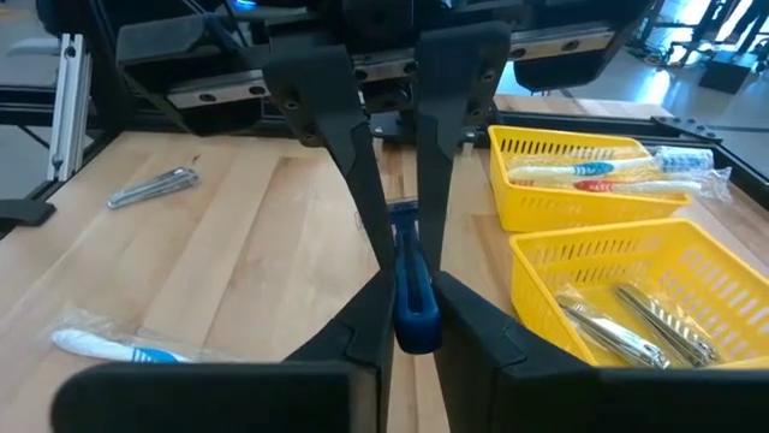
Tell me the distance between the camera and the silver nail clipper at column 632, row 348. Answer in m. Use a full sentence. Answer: From the lens, the silver nail clipper at column 632, row 348 is about 0.254 metres away.
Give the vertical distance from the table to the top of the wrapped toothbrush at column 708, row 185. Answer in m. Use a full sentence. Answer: Measured up from the table, the highest point of the wrapped toothbrush at column 708, row 185 is at 0.074 metres.
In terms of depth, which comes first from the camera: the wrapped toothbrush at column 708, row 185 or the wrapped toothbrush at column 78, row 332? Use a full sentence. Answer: Comparing how far the wrapped toothbrush at column 708, row 185 and the wrapped toothbrush at column 78, row 332 are from the camera, the nearer is the wrapped toothbrush at column 78, row 332.
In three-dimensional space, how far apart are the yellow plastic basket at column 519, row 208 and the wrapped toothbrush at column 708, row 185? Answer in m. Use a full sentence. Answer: The wrapped toothbrush at column 708, row 185 lies at a distance from the yellow plastic basket at column 519, row 208 of about 0.144 metres.
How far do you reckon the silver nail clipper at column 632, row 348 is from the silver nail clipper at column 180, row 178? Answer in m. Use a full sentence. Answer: The silver nail clipper at column 180, row 178 lies at a distance from the silver nail clipper at column 632, row 348 of about 0.404 metres.
